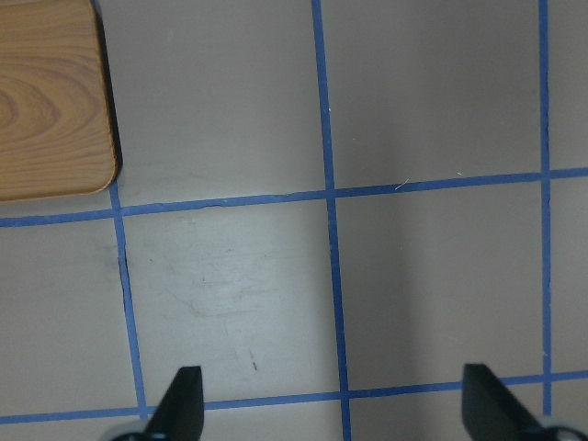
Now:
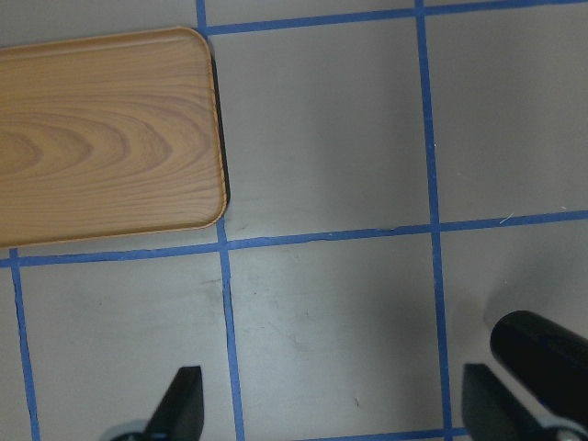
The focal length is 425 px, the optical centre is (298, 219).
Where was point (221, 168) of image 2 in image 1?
[109, 132]
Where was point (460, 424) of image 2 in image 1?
[357, 387]
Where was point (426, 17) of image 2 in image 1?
out of view
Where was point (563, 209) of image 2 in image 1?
[458, 174]
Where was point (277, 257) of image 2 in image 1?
[173, 223]
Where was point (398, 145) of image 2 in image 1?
[292, 110]
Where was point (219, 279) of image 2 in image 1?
[114, 246]
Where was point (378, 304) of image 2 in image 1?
[275, 270]
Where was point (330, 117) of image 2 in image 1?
[222, 80]
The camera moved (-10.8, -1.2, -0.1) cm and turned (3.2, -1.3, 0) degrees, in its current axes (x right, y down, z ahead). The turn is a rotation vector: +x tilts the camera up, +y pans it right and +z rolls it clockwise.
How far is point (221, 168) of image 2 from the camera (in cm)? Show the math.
Match in image 1: (109, 132)
Lens distortion: small
Without the rotation = (109, 132) rotated by (-3.2, 1.3, 0) degrees = (122, 157)
Shift in x = 122 - 221 = -99 px
Pixels from centre = 122 - 298 = -176 px
Depth = (focal length * move right - pixels from centre * move ahead) / shift = (425 * (-10.8) - (-176) * (-0.1)) / (-99) = (-4590 - 17.6) / (-99) = -4607.6 / (-99) = 46.5 cm
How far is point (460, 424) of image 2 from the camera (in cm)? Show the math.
Match in image 1: (357, 387)
Lens distortion: small
Without the rotation = (357, 387) rotated by (-3.2, 1.3, 0) degrees = (368, 416)
Shift in x = 368 - 460 = -92 px
Pixels from centre = 368 - 298 = 70 px
Depth = (focal length * move right - pixels from centre * move ahead) / shift = (425 * (-10.8) - 70 * (-0.1)) / (-92) = (-4590 - (-7)) / (-92) = -4583 / (-92) = 49.8 cm
